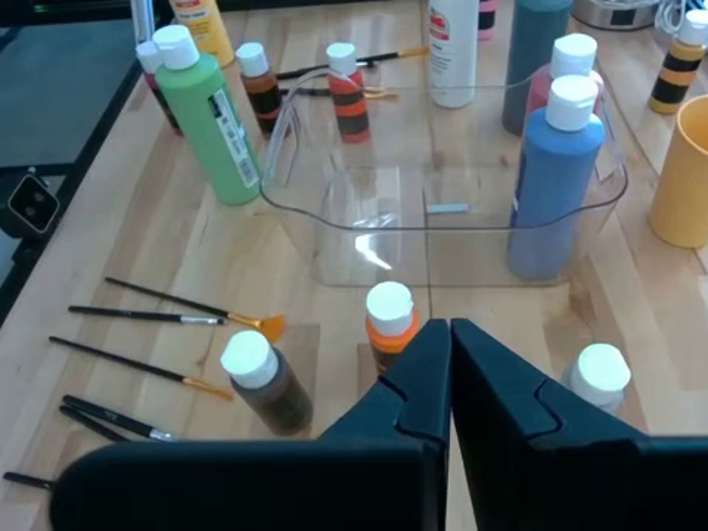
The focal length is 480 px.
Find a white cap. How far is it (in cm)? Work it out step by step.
Pixel: (248, 359)
Endpoints: (230, 339), (270, 379)
Apparent span = sqrt((270 - 230)**2 + (379 - 339)**2) = 57 px
True span ~ 3.2 cm
Depth = focal length * true span / apparent span = 480 * 3.2 / 57 = 26.9 cm
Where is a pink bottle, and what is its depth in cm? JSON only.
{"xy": [577, 46], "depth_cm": 30.5}
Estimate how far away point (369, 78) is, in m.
0.591
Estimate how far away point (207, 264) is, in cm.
42.9
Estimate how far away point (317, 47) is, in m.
0.642
